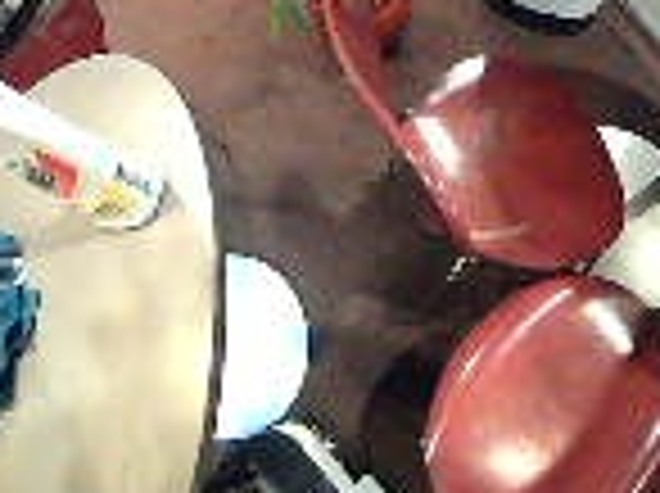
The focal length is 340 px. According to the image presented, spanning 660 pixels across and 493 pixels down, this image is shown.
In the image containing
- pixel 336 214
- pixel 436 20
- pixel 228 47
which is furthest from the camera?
pixel 228 47

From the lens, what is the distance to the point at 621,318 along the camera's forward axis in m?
0.510

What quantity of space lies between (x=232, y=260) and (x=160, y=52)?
4.743 feet

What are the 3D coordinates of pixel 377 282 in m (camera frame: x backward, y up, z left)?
(-1.026, -0.108, -0.145)

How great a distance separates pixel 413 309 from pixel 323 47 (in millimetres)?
1141

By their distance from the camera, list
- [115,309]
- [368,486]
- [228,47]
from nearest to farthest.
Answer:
[115,309]
[368,486]
[228,47]

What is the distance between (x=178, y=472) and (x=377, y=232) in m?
0.917

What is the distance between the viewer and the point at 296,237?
1.128 meters

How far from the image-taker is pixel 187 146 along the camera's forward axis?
321 mm

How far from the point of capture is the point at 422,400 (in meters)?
0.900

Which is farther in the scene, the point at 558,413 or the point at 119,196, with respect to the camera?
the point at 558,413

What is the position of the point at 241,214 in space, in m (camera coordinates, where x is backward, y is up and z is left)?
(-1.199, 0.117, 0.314)

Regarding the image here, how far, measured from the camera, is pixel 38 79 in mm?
665

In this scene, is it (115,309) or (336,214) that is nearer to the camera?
(115,309)

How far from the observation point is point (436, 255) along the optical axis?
101.2 centimetres

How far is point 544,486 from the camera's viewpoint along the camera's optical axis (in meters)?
0.454

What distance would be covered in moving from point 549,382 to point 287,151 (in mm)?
1077

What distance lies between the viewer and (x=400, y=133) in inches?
10.28

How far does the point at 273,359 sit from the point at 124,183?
32.22 inches

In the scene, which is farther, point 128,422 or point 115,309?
point 115,309

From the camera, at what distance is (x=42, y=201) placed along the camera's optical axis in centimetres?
37.2

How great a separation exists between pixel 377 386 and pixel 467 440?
437 millimetres

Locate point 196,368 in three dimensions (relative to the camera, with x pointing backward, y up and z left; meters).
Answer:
(-0.250, -0.097, 0.107)
